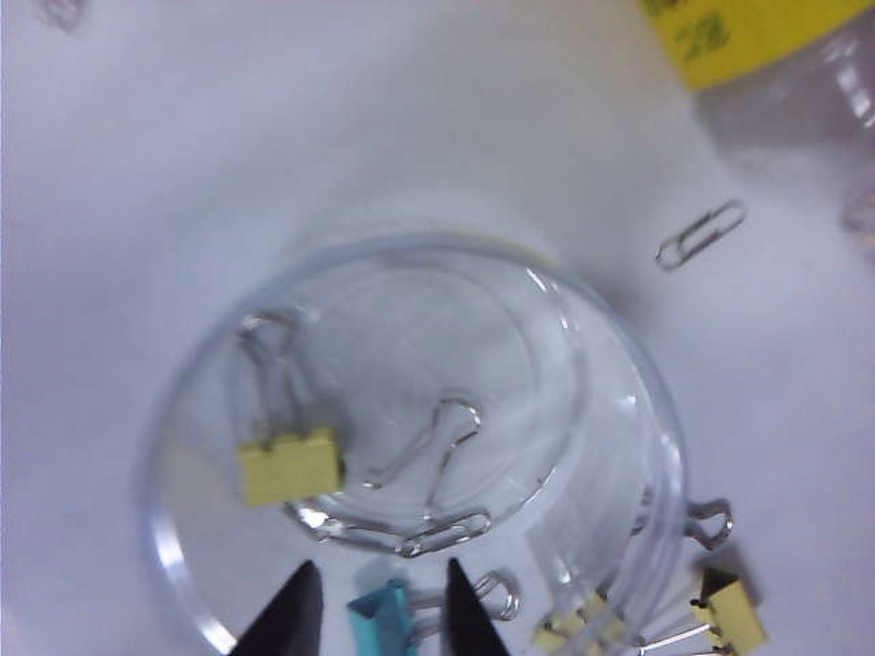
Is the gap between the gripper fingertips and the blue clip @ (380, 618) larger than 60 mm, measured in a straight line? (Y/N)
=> Y
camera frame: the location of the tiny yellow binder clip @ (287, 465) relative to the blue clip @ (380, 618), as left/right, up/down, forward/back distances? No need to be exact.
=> left 22 mm, up 48 mm, back 18 mm
